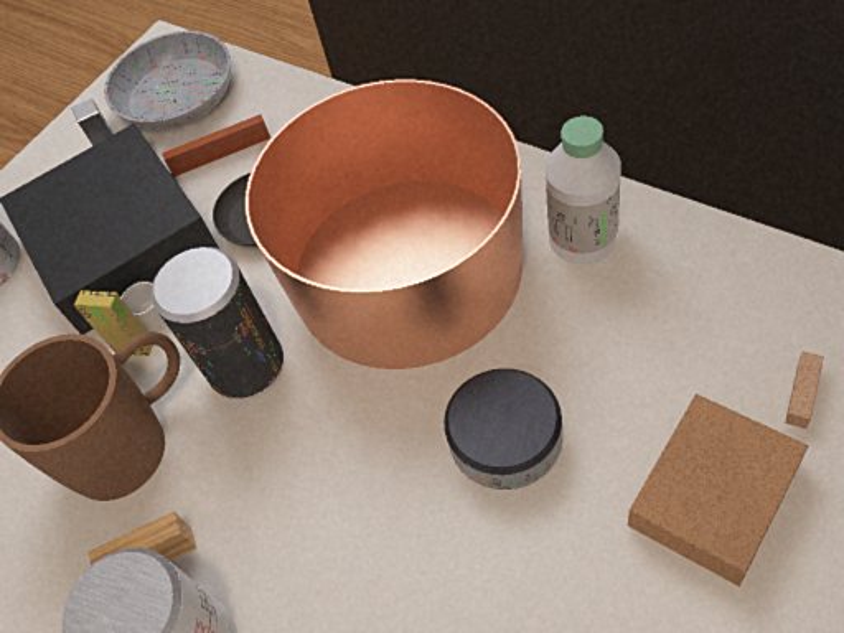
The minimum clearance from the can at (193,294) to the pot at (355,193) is 2.0 centimetres.
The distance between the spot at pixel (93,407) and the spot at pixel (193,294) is 16.2 centimetres.
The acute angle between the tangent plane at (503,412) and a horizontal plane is 0 deg.
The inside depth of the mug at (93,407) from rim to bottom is 9.7 centimetres.
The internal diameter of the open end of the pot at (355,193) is 20.7 centimetres.
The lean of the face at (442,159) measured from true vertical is 3 deg.
